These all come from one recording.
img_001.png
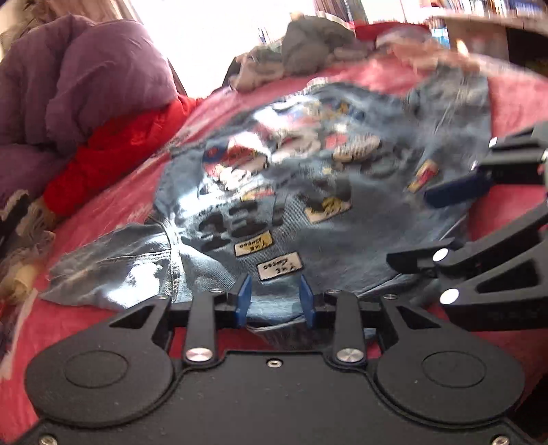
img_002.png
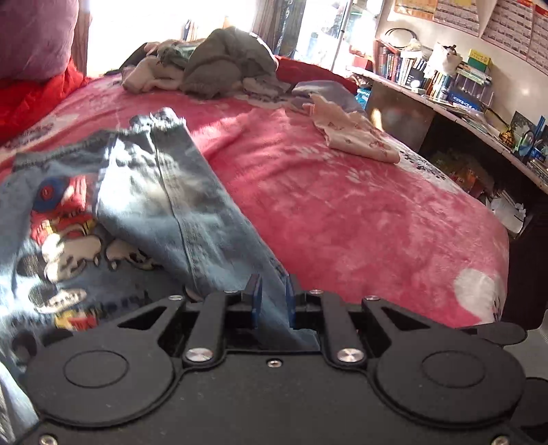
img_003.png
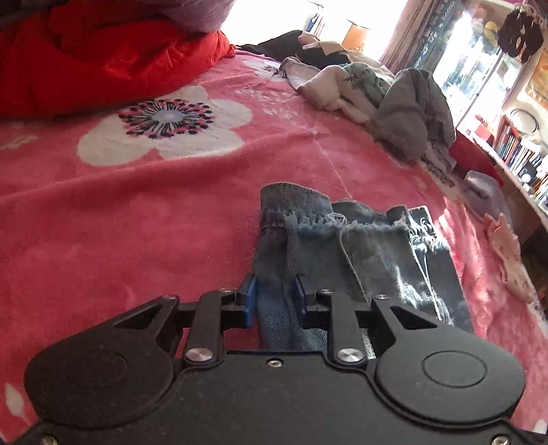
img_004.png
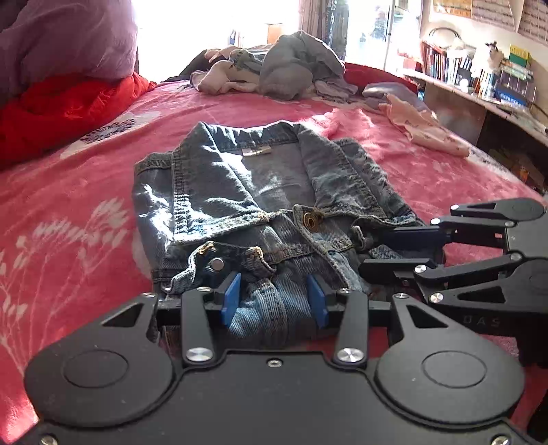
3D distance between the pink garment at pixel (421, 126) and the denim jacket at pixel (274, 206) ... 434 mm
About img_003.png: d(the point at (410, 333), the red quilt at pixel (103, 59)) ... 352 mm
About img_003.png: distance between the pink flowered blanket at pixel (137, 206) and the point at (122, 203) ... 11 mm
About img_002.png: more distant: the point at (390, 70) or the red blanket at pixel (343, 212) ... The point at (390, 70)
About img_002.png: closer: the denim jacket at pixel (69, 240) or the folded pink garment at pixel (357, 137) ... The denim jacket
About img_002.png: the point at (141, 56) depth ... 797 mm
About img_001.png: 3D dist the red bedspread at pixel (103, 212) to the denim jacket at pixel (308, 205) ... 398 mm
